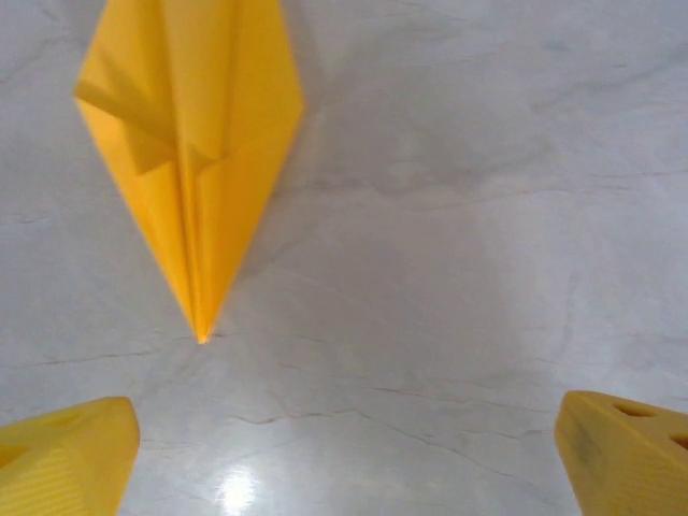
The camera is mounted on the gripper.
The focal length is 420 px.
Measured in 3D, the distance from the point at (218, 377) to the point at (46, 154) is 15.7 cm.
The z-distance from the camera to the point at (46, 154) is 23.3 cm.
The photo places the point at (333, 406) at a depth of 22.7 cm.
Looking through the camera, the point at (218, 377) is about 23.0 cm away.
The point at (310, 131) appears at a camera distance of 22.5 cm.
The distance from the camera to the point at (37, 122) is 23.3 cm.
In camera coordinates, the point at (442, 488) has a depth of 22.5 cm.
